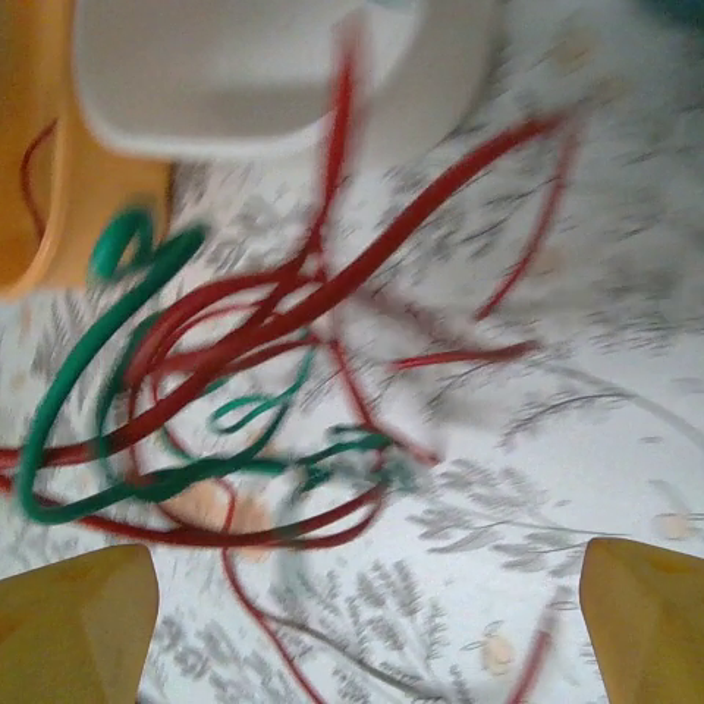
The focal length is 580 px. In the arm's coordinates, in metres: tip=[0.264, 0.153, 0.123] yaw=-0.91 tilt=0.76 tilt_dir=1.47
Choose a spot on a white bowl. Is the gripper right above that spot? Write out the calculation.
White bowl: at (203, 79)
Where the gripper would land: (560, 475)
Offset right in the image ~ -0.149 m
Offset up in the image ~ 0.172 m
Image right, in the arm's axes = (cos(yaw), sin(yaw)) = (cos(-0.91), sin(-0.91)) = (0.614, -0.790)
Image up, in the arm's axes = (-sin(yaw), cos(yaw)) = (0.790, 0.614)
Move = offset right * image right + offset up * image up = -0.149 * (0.614, -0.790) + 0.172 * (0.790, 0.614) = (0.044, 0.223) m
Goal = tip + move = (0.264, 0.153) + (0.044, 0.223) = (0.308, 0.376) m
Length of the move = sqrt(0.044**2 + 0.223**2) = 0.227 m
Lined up (within 0.02 m)? 0.227 >= 0.02, so no
